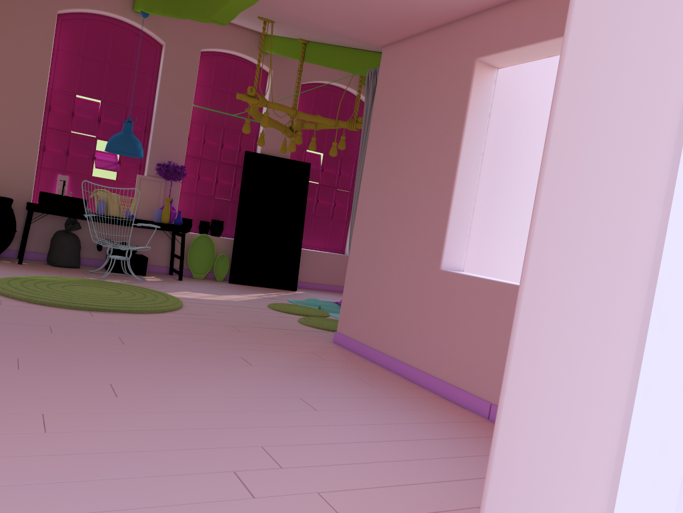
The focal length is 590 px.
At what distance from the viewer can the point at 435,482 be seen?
277 centimetres

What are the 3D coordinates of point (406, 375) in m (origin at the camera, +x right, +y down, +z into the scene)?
(0.53, 0.91, 4.81)

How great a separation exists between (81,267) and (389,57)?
218 inches

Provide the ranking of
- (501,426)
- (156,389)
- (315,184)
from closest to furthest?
(501,426)
(156,389)
(315,184)

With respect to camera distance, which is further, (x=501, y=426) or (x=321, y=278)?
(x=321, y=278)

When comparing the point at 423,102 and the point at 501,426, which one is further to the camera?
the point at 423,102

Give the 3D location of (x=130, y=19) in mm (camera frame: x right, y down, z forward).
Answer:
(-3127, -3604, 8762)

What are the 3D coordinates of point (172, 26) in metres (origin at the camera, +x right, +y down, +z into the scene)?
(-2.59, -3.62, 9.06)

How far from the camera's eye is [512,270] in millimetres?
5110

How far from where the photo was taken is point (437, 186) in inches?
188

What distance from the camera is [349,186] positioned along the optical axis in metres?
11.1

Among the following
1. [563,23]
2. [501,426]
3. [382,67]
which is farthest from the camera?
[382,67]

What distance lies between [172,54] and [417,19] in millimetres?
5437

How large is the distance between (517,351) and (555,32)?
3526mm

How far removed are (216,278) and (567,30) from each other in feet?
29.4

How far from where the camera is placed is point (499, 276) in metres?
5.05

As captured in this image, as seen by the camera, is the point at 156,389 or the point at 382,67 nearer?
the point at 156,389

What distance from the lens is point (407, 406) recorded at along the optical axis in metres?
3.99

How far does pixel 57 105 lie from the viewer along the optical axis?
8.62m

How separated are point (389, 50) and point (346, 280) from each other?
2241 mm

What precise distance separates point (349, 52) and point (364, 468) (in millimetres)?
5494

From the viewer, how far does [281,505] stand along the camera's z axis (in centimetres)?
228

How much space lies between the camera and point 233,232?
10155 mm
